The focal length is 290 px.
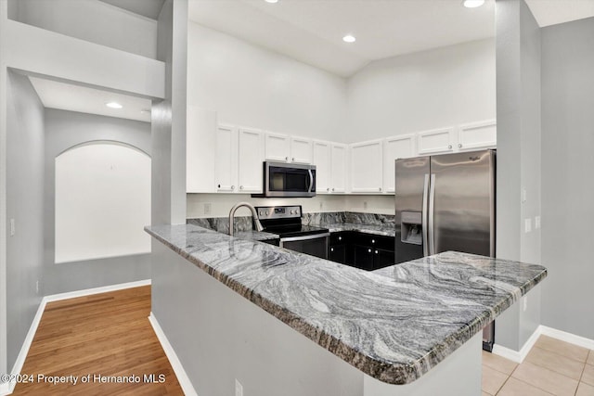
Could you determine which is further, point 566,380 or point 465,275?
point 566,380

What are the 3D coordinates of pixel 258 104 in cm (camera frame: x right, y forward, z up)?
(-52, 389, 126)

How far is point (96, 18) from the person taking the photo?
8.50 ft

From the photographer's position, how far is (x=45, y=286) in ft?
12.3

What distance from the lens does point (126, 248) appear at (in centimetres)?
436

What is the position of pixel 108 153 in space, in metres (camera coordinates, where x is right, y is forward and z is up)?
(-2.73, 4.20, 0.64)

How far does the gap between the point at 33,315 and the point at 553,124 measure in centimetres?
545

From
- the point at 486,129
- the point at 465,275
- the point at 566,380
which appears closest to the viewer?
the point at 465,275

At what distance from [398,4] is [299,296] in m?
3.12

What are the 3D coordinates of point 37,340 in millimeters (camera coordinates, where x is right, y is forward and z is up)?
(-2448, 2740, -1349)

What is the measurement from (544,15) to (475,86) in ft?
3.09

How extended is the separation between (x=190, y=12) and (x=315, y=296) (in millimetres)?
3472

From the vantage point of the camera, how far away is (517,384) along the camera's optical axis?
207 cm

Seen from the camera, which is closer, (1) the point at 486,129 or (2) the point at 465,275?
(2) the point at 465,275

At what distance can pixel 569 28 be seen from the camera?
104 inches

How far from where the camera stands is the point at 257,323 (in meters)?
1.10

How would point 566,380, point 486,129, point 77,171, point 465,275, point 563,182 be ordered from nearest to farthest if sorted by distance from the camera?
point 465,275, point 566,380, point 563,182, point 486,129, point 77,171

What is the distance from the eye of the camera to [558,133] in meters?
2.69

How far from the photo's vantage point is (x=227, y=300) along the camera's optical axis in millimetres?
1333

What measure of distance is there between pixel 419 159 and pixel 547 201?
1219mm

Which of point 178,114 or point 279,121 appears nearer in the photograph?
point 178,114

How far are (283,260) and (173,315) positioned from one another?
1541 mm

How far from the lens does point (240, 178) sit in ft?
11.3
